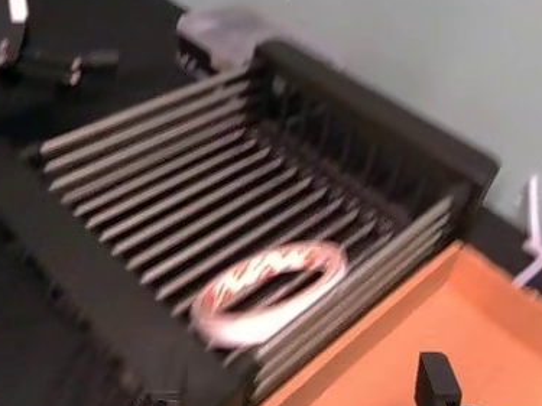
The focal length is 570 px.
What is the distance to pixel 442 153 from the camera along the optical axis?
37.1cm

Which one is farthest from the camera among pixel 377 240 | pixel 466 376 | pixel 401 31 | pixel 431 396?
pixel 401 31

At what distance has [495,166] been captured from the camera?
1.192 ft

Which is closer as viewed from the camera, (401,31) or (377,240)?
(377,240)

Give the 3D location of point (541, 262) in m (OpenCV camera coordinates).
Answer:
(0.200, 0.044, 0.416)

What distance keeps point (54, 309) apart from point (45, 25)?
40.9 cm

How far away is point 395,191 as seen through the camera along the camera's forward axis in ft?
1.39

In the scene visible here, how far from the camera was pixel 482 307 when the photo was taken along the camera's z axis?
1.254 feet

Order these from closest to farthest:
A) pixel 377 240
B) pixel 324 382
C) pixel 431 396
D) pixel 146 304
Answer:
pixel 431 396
pixel 146 304
pixel 324 382
pixel 377 240

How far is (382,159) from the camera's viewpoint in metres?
0.42

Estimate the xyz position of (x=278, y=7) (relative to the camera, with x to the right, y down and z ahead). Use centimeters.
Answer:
(0.8, -20.4, 59.4)

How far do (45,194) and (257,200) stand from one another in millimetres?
176

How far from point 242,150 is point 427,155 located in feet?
0.54

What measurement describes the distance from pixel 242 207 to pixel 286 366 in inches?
6.82

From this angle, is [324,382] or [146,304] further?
[324,382]

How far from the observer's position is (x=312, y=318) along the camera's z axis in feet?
0.91

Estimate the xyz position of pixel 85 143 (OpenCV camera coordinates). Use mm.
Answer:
(-123, -39, 380)

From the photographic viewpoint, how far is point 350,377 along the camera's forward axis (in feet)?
1.11

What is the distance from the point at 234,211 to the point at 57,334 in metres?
0.15

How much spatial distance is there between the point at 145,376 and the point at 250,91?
292 millimetres

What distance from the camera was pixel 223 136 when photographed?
1.600ft

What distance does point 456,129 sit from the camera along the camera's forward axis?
0.48 m

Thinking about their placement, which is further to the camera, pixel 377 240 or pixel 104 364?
pixel 377 240
